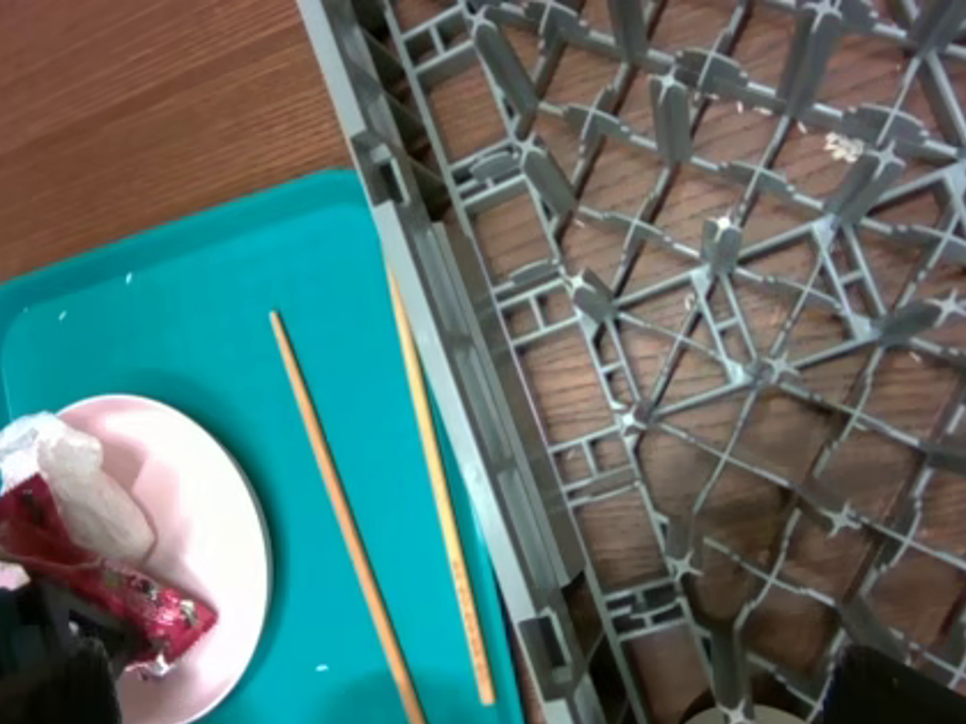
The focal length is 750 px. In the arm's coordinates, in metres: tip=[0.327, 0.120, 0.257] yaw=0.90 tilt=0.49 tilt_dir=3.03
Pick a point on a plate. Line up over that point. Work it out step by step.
Plate: at (210, 541)
Where the gripper would land: (622, 478)
Gap right in the image ≈ -0.221 m
Gap up in the image ≈ -0.043 m
Image right, in the arm's axes = (cos(yaw), sin(yaw)) = (cos(0.90), sin(0.90)) = (0.622, 0.783)
Image up, in the arm's axes = (-sin(yaw), cos(yaw)) = (-0.783, 0.622)
Move = gap right × image right + gap up × image up = -0.221 × (0.622, 0.783) + (-0.043) × (-0.783, 0.622) = (-0.104, -0.200) m
Goal = tip + move = (0.327, 0.120) + (-0.104, -0.200) = (0.223, -0.080) m
Distance to move = √((-0.104)² + (-0.200)²) = 0.225 m
Lined up before moving (within 0.02 m)? 0.225 ≥ 0.02, so no
